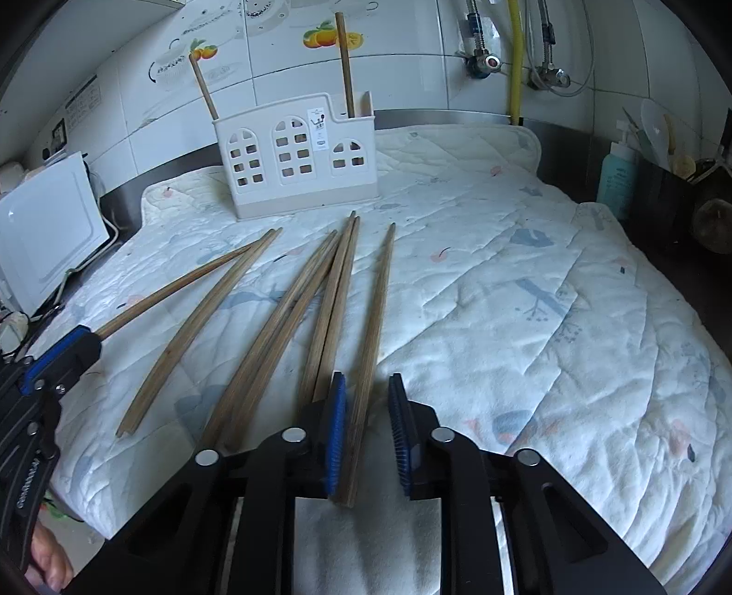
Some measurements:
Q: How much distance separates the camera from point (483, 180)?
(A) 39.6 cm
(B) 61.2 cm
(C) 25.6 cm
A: (A)
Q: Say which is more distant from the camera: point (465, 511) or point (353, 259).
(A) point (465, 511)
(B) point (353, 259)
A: (B)
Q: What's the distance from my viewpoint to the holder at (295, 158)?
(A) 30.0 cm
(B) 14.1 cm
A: (A)
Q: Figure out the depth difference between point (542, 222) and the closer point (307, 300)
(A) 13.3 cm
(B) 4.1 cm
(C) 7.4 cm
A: (C)
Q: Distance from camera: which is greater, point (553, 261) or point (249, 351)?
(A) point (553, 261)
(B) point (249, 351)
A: (A)
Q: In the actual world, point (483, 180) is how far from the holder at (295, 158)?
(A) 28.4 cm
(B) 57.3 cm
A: (A)
